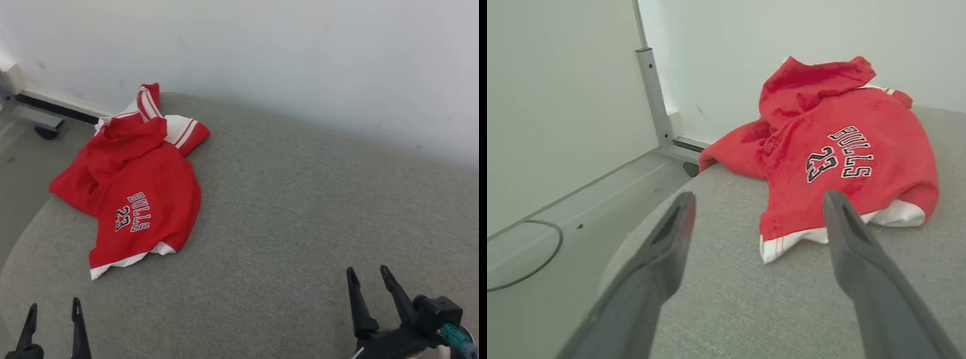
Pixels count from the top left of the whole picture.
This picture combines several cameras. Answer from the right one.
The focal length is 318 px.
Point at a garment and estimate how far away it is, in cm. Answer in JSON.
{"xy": [841, 152], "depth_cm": 27.4}
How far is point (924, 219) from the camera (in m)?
0.254
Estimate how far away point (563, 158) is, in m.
0.789
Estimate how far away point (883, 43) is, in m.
0.675
